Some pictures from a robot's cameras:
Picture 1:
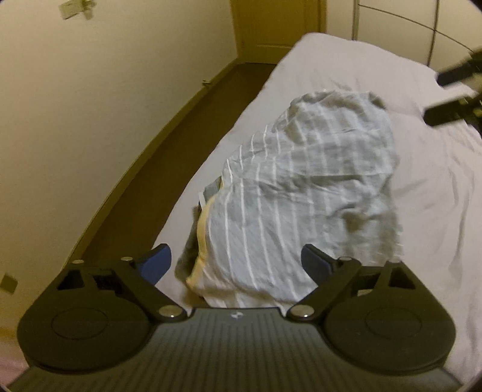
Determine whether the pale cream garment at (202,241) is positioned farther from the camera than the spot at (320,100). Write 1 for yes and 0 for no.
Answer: 0
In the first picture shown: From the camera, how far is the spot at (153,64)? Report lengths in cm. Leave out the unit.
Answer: 106.7
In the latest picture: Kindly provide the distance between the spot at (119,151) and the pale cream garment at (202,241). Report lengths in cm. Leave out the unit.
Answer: 110.9
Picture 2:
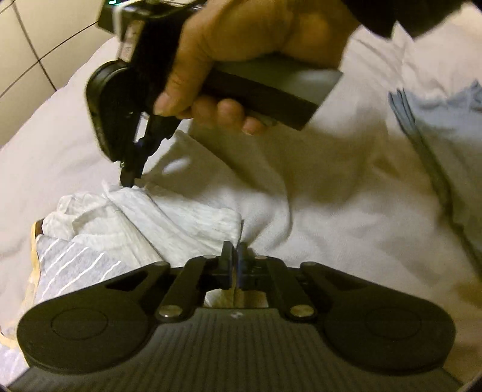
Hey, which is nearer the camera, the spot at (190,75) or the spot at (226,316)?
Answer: spot at (226,316)
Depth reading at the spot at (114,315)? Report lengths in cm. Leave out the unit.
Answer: 5.4
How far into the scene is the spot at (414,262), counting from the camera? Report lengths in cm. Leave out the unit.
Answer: 12.6
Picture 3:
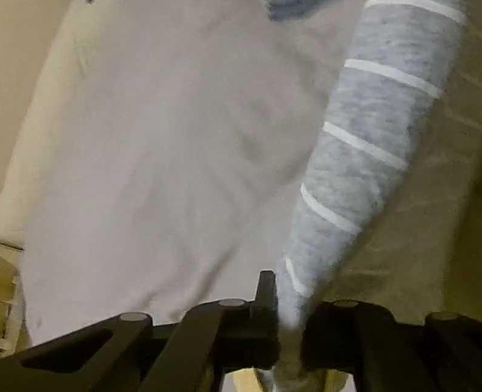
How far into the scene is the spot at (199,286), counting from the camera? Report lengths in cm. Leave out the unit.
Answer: 45.5
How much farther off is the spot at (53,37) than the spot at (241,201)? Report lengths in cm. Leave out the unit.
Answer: 77.0
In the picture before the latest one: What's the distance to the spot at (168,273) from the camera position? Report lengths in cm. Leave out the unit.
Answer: 9.0
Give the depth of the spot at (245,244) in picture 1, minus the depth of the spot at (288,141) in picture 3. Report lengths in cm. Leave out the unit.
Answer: -18.7
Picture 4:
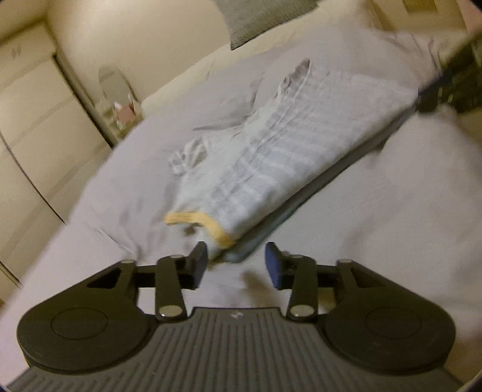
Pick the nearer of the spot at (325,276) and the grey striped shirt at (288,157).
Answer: spot at (325,276)
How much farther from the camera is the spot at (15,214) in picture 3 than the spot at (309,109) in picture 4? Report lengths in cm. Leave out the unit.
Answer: 110.7
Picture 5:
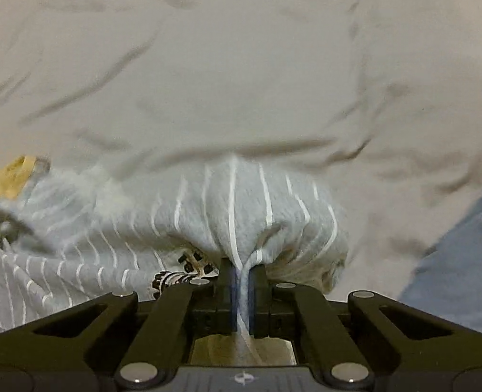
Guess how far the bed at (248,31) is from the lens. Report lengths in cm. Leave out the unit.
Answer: 42.6
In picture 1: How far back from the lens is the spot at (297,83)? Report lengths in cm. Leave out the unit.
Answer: 60.1
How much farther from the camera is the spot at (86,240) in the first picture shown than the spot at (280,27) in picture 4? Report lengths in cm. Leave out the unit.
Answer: 33.3
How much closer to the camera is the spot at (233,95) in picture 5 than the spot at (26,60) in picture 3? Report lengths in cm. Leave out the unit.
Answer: 84.4
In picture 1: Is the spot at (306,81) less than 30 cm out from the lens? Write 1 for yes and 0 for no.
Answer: 0
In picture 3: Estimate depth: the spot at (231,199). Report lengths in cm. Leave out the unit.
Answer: 43.2
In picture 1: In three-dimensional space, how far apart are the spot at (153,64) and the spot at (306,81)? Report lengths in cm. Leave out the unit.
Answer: 94.3
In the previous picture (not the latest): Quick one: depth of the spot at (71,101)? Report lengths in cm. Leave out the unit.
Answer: 170.9
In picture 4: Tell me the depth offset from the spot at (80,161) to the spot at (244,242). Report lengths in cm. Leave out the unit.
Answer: -160.3
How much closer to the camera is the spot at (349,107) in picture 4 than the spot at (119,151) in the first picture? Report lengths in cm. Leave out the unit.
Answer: 87.6
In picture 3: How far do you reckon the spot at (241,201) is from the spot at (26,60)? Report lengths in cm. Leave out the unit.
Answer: 110.0
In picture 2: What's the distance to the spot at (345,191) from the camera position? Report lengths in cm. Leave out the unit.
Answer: 16.4
